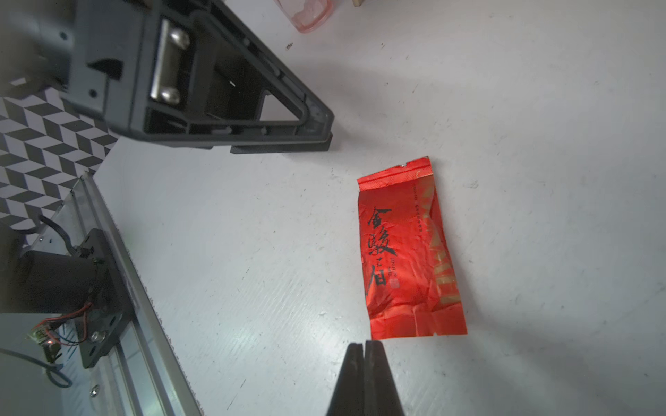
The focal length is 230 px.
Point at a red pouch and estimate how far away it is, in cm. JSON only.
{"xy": [412, 296], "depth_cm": 13.1}
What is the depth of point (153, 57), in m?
0.10
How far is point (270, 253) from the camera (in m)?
0.20
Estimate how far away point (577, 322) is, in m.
0.12
